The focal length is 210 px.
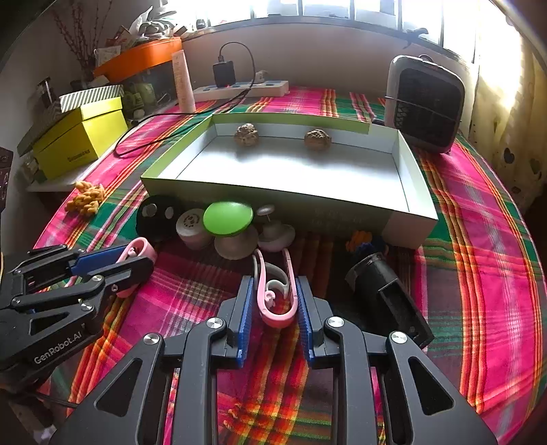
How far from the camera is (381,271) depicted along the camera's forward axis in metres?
0.107

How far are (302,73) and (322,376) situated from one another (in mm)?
635

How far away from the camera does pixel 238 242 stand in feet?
0.470

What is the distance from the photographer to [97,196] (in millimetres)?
198

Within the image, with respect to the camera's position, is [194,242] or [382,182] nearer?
[194,242]

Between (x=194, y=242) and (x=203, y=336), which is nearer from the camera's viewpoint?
(x=203, y=336)

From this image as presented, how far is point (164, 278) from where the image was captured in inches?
5.39

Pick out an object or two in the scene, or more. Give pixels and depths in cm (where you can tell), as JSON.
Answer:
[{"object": "black cylinder", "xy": [386, 290], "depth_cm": 9.9}, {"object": "heater", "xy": [423, 102], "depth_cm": 18.4}, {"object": "yellow box", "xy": [78, 140]}, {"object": "power strip", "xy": [239, 89], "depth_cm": 39.5}]

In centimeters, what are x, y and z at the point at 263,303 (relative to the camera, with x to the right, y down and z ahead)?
(-0.4, 3.7, 10.3)

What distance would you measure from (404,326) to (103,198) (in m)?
0.326

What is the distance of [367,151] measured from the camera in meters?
0.222

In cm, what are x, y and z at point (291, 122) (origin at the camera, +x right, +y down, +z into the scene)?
(2.3, -12.9, 22.9)

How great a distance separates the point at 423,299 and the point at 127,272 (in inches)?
7.87

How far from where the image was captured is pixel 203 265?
0.143m

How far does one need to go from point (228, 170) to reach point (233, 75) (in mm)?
379

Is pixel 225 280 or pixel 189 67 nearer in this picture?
pixel 225 280

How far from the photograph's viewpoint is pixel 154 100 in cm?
44.5

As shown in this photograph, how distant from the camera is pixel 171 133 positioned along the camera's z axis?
1.005 feet
